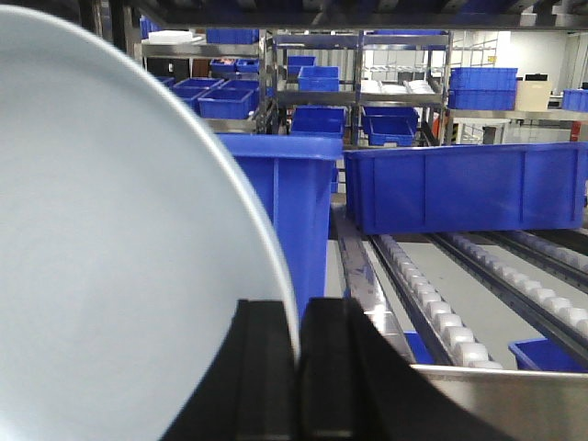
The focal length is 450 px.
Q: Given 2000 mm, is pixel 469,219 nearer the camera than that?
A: yes
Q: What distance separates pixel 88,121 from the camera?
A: approx. 140 mm
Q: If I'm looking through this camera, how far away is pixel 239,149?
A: approx. 303 mm
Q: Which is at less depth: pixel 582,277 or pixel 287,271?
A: pixel 287,271
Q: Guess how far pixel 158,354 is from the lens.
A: approx. 146 mm
